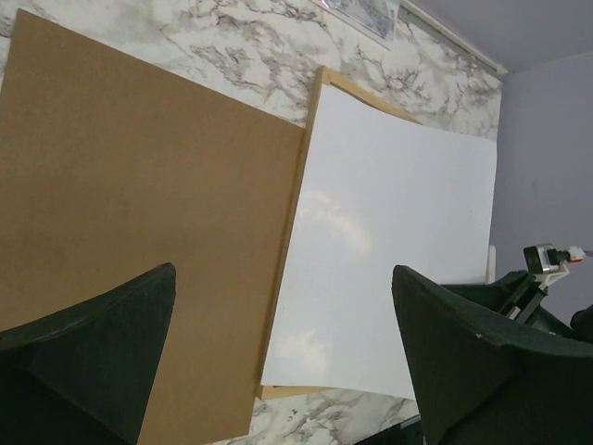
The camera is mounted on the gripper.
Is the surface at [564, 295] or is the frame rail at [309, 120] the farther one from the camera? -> the surface at [564, 295]
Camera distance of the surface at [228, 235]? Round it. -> approximately 43 centimetres
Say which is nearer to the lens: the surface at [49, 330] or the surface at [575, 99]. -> the surface at [49, 330]
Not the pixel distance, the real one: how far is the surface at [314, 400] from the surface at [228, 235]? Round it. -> approximately 29 centimetres
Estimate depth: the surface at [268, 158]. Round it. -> approximately 45 centimetres
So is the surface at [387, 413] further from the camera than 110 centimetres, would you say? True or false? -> false
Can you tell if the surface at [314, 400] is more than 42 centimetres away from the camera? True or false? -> true
